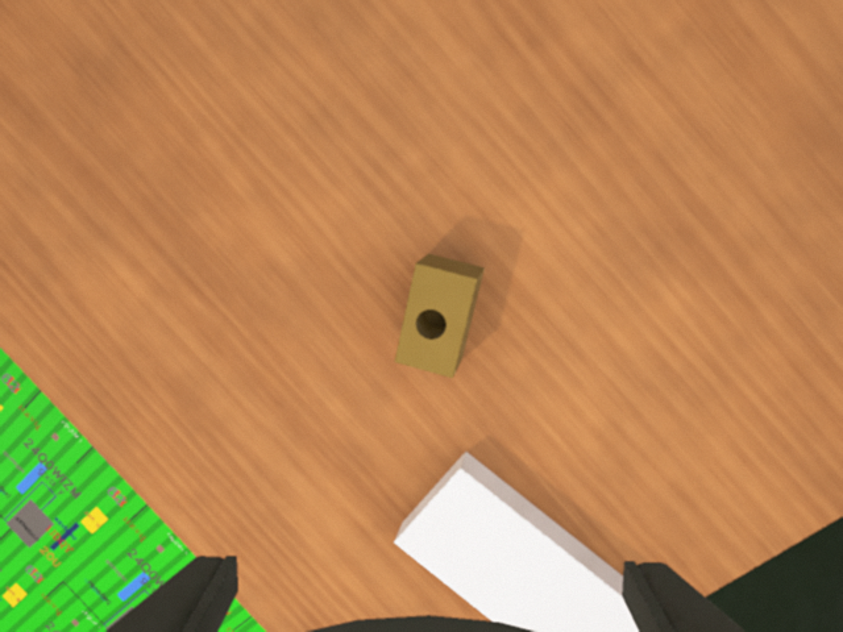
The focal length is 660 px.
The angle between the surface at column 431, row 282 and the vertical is 90°.
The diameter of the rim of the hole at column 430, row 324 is 19 millimeters.
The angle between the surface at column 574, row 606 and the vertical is 90°.
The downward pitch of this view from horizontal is 72°.
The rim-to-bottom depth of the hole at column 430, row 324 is 31 millimeters.
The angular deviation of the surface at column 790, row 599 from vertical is 0°.
